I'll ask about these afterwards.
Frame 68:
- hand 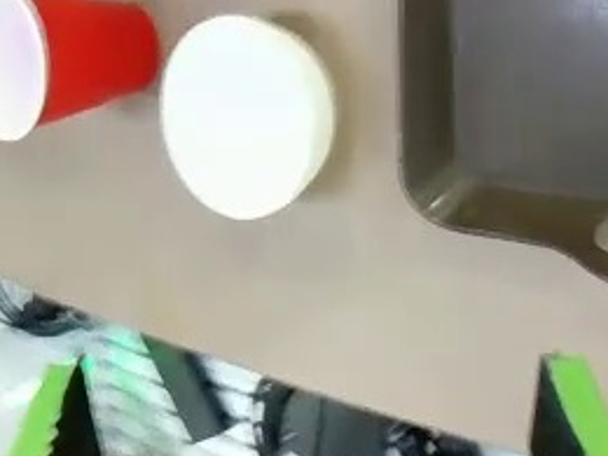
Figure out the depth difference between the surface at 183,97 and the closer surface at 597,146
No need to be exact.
11 centimeters
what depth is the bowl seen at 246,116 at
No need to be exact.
47 centimeters
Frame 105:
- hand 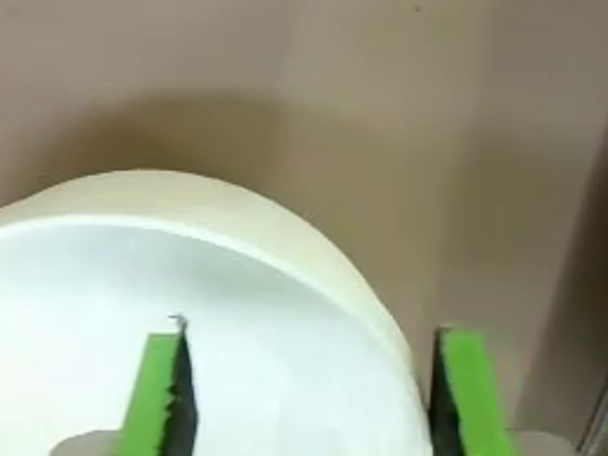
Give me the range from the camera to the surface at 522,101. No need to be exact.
17 centimeters
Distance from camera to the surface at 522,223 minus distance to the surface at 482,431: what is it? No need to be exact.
7 centimeters
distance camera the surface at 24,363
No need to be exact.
18 centimeters
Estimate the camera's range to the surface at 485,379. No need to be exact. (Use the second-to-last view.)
46 centimeters
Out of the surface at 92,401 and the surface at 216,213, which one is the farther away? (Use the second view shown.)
the surface at 92,401
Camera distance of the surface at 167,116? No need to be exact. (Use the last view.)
18 centimeters
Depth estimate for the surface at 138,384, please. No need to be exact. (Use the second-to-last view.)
92 centimeters
